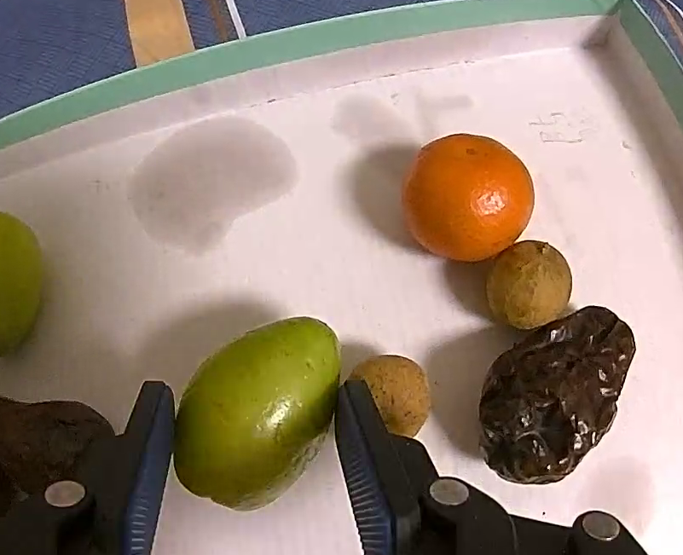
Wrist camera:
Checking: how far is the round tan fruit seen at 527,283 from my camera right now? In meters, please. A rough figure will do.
Roughly 0.14 meters from the viewpoint.
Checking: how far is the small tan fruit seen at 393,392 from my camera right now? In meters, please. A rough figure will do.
Roughly 0.13 meters from the viewpoint.
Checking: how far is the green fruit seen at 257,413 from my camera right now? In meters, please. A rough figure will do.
Roughly 0.11 meters from the viewpoint.
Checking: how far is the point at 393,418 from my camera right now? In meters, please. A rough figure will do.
Roughly 0.13 meters from the viewpoint.
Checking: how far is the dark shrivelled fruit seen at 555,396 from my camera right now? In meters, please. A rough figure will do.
Roughly 0.12 meters from the viewpoint.
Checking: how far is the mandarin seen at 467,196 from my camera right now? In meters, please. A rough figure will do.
Roughly 0.14 meters from the viewpoint.
